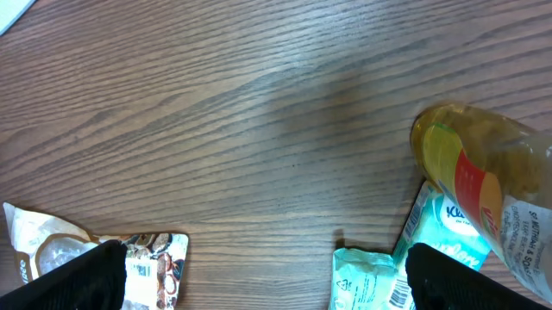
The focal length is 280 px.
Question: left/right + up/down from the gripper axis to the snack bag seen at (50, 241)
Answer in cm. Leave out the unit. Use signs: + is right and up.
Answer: (-25.8, -15.3)

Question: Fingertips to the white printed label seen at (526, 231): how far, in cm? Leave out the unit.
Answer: 8.3

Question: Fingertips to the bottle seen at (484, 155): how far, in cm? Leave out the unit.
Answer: 10.4

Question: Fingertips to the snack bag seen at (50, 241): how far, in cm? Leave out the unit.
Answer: 34.6

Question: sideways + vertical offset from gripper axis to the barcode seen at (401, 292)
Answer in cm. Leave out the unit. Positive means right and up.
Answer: (10.2, -12.3)

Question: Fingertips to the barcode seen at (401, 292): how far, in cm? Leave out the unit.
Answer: 18.1

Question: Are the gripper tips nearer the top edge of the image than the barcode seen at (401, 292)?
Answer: yes

